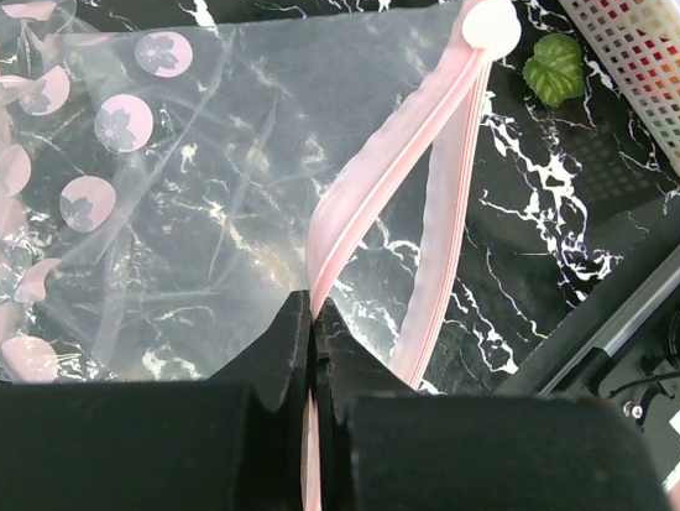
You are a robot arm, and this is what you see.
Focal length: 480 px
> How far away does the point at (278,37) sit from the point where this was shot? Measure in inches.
The depth is 13.7 in.
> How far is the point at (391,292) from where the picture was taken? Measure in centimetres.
36.5 cm or so.
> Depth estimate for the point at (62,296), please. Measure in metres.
0.314 m, roughly.
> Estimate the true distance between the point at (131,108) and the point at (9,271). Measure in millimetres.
Looks like 136 mm.
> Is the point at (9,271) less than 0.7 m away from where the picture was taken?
yes
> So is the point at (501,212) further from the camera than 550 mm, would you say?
no
